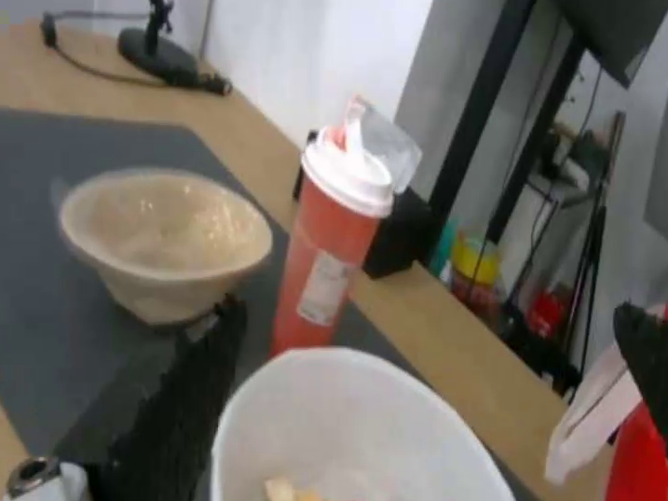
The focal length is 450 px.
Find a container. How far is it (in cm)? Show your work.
Pixel: (348, 186)
Edge pixels: (292, 233), (369, 246)
Size in pixels = sqrt((369 - 292)^2 + (246 - 233)^2) = 78 px
Physical size: about 7.1 cm
Distance = focal length * physical size / size in pixels = 450 * 7.1 / 78 = 41.0 cm
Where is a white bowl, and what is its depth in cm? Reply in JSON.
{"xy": [171, 239], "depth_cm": 50.5}
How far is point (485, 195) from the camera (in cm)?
128.3
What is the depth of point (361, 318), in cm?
63.0
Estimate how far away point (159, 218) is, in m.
0.499
